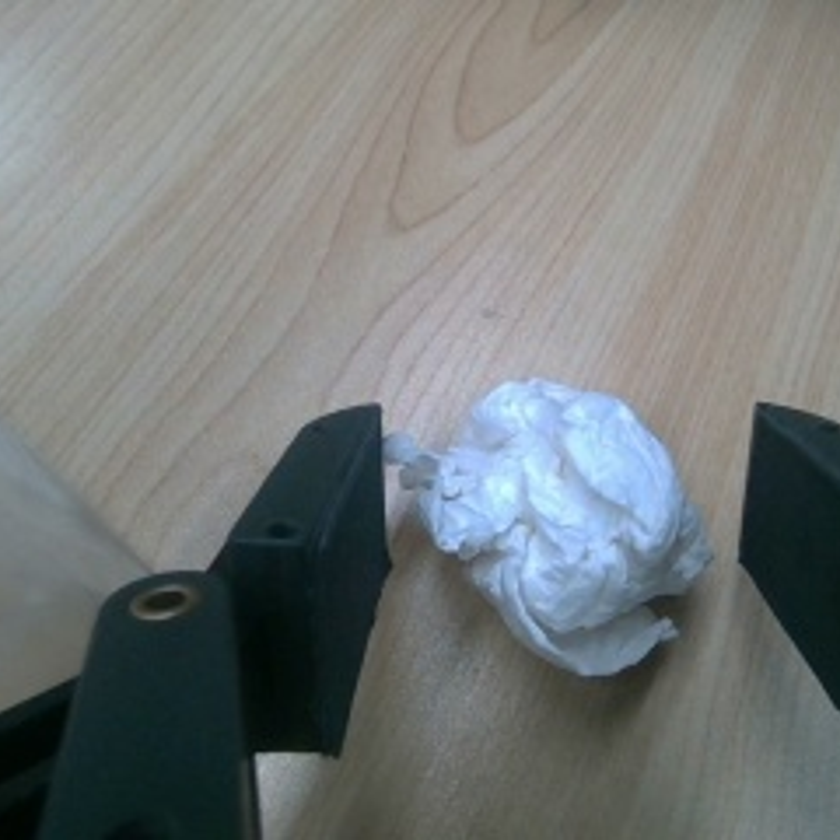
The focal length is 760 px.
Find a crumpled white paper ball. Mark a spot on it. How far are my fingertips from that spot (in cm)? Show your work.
Where the fingertips would meet: at (551, 470), depth ≈ 11.4 cm
Crumpled white paper ball: at (568, 516), depth ≈ 9.3 cm
Ahead = object depth − fingertip depth = 9.3 − 11.4 = -2.1 cm
Right of the fingertips ≈ 0.0 cm
Down from the fingertips ≈ 0.4 cm
Distance = √(ahead² + right² + down²) = √((-2.1)² + 0.0² + 0.4²) = 2.1 cm
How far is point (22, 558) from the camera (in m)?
0.11
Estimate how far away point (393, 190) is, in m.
0.15
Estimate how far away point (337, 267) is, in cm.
14.1
